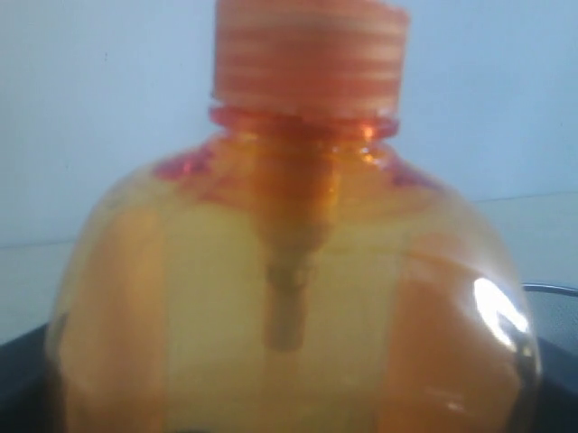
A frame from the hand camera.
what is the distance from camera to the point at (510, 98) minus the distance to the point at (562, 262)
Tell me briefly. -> Roughly 69 mm farther from the camera.
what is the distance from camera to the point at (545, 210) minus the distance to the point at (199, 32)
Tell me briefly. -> Roughly 131 mm farther from the camera.
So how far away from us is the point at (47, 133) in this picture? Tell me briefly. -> Estimated at 398 mm.
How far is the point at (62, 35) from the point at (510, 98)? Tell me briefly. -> Roughly 454 mm.
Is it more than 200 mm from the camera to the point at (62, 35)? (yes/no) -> yes
